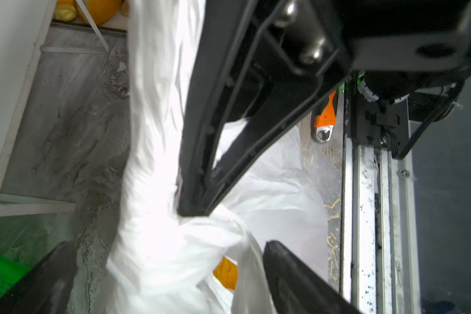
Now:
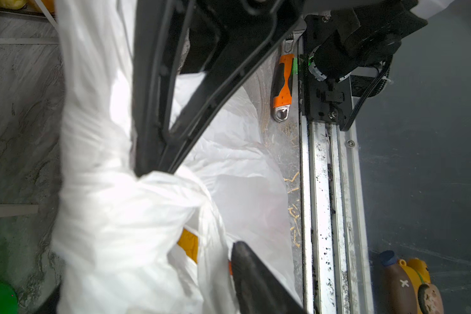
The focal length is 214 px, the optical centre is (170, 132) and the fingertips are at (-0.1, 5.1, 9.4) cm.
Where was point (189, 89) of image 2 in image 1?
[231, 136]
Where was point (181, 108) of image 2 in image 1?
[222, 153]
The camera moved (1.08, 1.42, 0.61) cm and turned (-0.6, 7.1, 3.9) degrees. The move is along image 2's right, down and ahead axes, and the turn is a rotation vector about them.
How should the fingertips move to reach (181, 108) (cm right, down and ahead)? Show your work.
Same point in image 1: (222, 153)
Lens distortion: small
Corrected for the turn = (222, 153) rotated by (0.6, -7.1, -3.9) degrees = (196, 148)
Disparity in y = 148 - 108 = 40 px
Pixels from centre = 148 - 132 = 16 px
Depth = (focal length * move down - pixels from centre * move ahead) / disparity = (214 * 1.42 - 16 * 0.61) / 40 = (303.88 - 9.76) / 40 = 294.12 / 40 = 7.4 cm
Right of the camera = (x - centre x) * depth / focal length = (181 - 170) * 7.4 / 214 = 0.4 cm
Down from the camera = (y - centre y) * depth / focal length = (108 - 132) * 7.4 / 214 = -0.8 cm
From the fingertips = (right, down, depth) - fingertips = (0.4, -0.8, 7.4) - (-0.1, 5.1, 9.4) = (0.5, -5.9, -2.0) cm
Is that point where the fingertips would close? no
